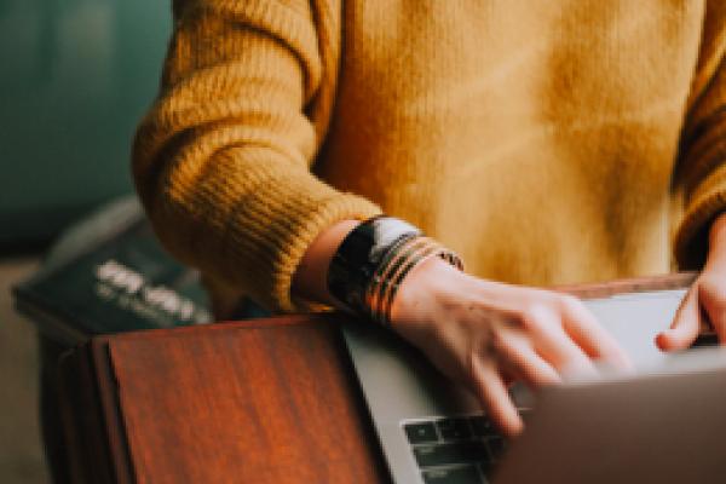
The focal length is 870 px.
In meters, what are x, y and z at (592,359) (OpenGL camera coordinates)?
(0.13, -0.07, -0.50)

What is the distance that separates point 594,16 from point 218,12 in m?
0.34

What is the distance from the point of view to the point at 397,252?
1.82 ft

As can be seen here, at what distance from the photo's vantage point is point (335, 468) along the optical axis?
448 millimetres

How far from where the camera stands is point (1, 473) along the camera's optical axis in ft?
4.61

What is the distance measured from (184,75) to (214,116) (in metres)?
0.07

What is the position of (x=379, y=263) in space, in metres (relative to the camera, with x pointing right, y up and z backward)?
(0.01, -0.01, -0.55)

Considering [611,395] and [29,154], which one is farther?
[29,154]

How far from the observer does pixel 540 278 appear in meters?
0.88

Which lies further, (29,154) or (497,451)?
(29,154)

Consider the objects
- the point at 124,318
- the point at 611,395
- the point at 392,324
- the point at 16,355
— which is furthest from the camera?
the point at 16,355

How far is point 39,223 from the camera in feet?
5.81

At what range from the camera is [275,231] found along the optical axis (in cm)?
58

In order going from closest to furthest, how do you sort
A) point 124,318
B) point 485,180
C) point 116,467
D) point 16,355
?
point 116,467, point 485,180, point 124,318, point 16,355

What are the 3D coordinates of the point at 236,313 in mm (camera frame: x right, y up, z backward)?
(-130, -74, -900)

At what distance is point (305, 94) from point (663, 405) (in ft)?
1.69

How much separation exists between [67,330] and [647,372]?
121 cm

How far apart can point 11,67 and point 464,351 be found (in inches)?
53.7

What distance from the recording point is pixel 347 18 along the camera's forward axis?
2.36 feet

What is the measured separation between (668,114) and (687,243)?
16 centimetres

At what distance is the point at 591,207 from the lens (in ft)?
2.84

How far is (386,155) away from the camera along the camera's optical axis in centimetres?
78
